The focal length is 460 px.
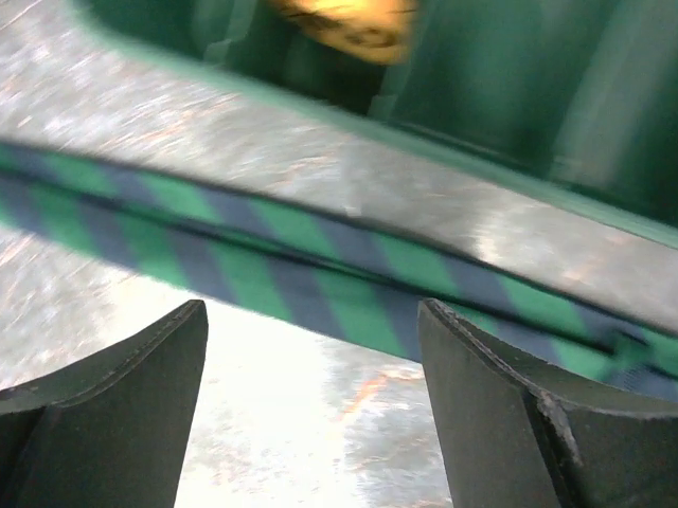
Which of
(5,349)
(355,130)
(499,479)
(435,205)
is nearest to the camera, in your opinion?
(499,479)

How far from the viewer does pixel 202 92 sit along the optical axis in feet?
0.772

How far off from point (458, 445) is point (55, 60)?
278 millimetres

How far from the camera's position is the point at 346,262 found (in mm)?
237

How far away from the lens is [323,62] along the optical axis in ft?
0.716

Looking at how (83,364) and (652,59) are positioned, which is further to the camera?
(652,59)

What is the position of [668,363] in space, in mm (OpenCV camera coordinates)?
(152, 50, 217)

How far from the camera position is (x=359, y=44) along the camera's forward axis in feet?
0.648

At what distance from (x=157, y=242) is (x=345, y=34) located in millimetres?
148

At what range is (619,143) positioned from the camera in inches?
8.07

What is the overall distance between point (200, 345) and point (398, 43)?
139 mm

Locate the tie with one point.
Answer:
(293,259)

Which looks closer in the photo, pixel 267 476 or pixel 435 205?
pixel 435 205

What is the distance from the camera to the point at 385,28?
15.9 centimetres

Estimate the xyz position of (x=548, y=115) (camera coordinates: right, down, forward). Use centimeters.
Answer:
(9.3, -6.2, 20.8)

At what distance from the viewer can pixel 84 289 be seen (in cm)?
27.2

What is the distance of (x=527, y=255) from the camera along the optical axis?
0.726ft
